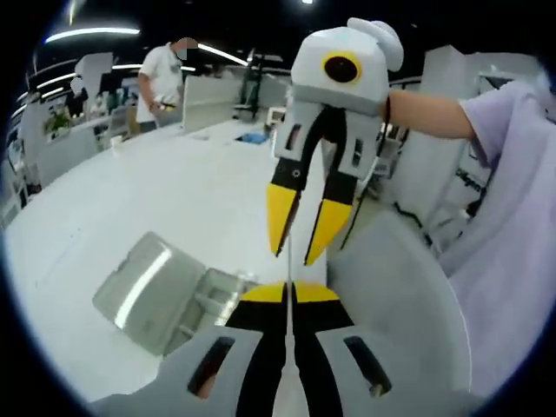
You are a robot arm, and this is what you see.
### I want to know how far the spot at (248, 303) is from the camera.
81 mm

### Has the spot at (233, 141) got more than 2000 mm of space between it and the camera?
no

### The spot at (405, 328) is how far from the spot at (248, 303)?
232 mm

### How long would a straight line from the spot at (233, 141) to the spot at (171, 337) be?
979 mm

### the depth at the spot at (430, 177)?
1728 mm

